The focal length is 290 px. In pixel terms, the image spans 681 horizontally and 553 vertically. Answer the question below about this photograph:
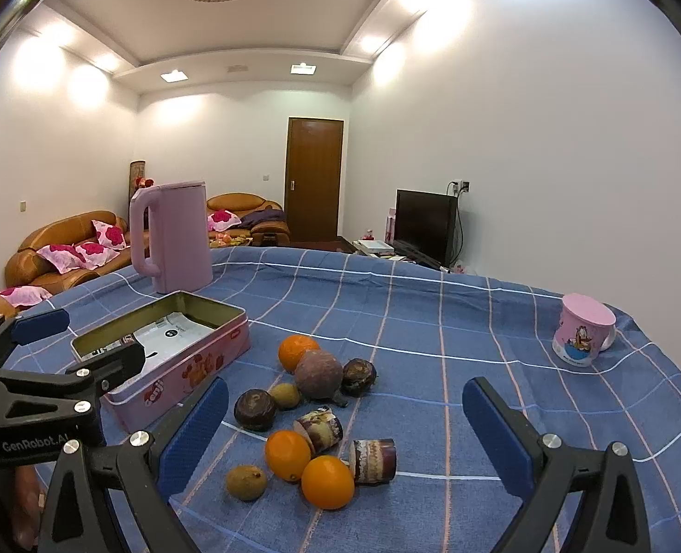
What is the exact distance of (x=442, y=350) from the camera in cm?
35.3

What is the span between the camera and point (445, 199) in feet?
5.345

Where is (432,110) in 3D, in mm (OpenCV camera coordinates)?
(720, -1332, 1888)

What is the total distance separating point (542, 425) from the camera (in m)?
0.200

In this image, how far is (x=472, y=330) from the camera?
410mm

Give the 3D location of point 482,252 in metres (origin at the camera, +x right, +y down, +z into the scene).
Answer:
(0.831, -0.149, 1.521)

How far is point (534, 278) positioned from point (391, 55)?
9.463ft

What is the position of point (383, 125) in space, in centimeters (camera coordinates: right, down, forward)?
(47.6, -170.1, 283.8)

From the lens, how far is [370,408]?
0.249 m

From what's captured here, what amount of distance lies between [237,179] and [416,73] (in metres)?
3.047

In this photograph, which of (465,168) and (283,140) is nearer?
(465,168)

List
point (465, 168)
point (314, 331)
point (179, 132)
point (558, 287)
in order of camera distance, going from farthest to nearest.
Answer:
point (179, 132), point (465, 168), point (558, 287), point (314, 331)

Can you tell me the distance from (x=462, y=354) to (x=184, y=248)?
509 millimetres

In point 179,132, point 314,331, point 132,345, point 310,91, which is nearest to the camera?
point 132,345

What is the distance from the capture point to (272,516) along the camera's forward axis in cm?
13.4

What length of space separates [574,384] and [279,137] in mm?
4610

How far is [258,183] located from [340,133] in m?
1.550

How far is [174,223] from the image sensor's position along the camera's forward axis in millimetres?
462

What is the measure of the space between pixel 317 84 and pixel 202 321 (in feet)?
15.664

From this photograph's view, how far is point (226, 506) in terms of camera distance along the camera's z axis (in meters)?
0.135

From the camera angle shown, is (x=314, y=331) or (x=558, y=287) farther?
(x=558, y=287)

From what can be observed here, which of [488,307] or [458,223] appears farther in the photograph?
[458,223]

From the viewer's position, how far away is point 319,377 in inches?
9.44
